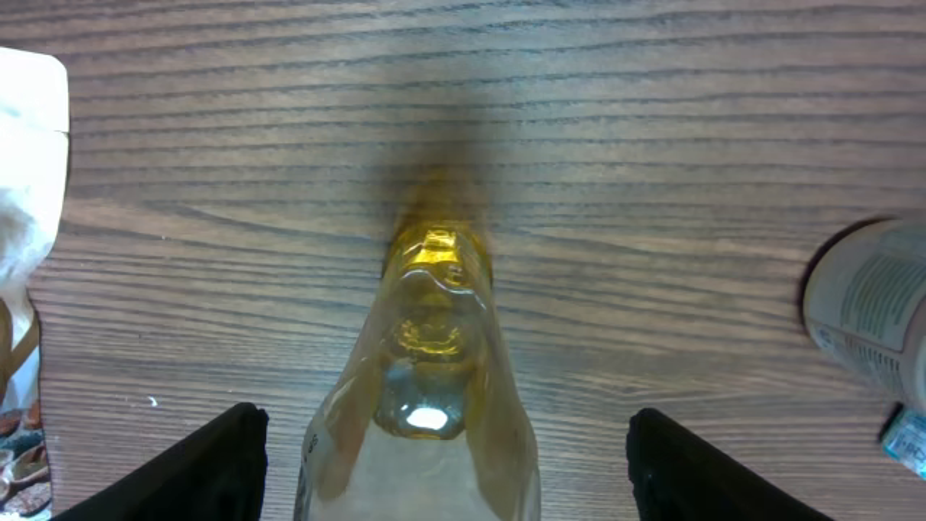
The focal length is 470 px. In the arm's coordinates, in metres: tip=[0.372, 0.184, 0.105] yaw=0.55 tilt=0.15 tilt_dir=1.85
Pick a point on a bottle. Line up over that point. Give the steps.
Bottle: pixel (863, 306)
Spot straight below the gripper: (449, 267)
Error right in the picture: about 0.152 m
Error up in the picture: about -0.004 m
Picture right, in the arm's axes = (cos(yaw), sin(yaw)) = (cos(0.55), sin(0.55)) = (0.853, 0.523)
Picture up, in the arm's axes = (-sin(yaw), cos(yaw)) = (-0.523, 0.853)
Move = error right * picture right + error up * picture up = 0.152 * (0.853, 0.523) + (-0.004) * (-0.523, 0.853) = (0.132, 0.076) m
Goal = tip + move = (0.372, 0.184) + (0.132, 0.076) = (0.504, 0.260) m
Distance to move = sqrt(0.132^2 + 0.076^2) = 0.152 m
Lined up before the move (within 0.02 m)? 0.152 >= 0.02, so no
